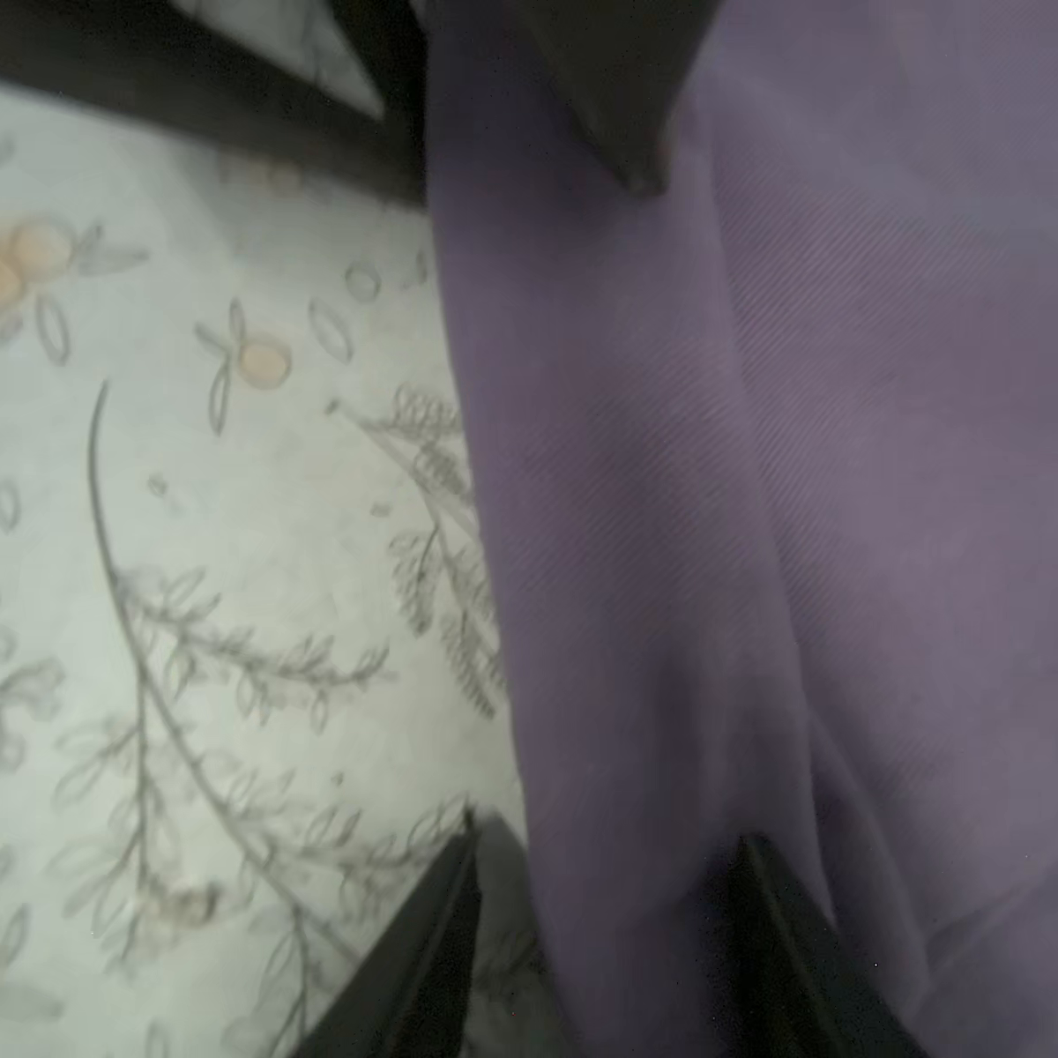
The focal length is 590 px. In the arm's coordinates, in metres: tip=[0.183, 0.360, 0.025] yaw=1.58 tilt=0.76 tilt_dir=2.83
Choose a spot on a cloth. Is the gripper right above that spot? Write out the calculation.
Cloth: at (964, 431)
Going straight down, the gripper lands at: (604, 861)
Offset right in the picture ≈ 0.064 m
Offset up in the picture ≈ 0.070 m
Picture right, in the arm's axes = (cos(yaw), sin(yaw)) = (cos(1.58), sin(1.58)) = (-0.009, 1.000)
Picture up, in the arm's axes = (-sin(yaw), cos(yaw)) = (-1.000, -0.009)
Move = offset right × picture right + offset up × picture up = 0.064 × (-0.009, 1.000) + 0.070 × (-1.000, -0.009) = (-0.071, 0.063) m
Target = tip + move = (0.183, 0.360) + (-0.071, 0.063) = (0.112, 0.423) m
Length of the move = √((-0.071)² + 0.063²) = 0.095 m
Lined up (within 0.02 m)? 0.095 ≥ 0.02, so no
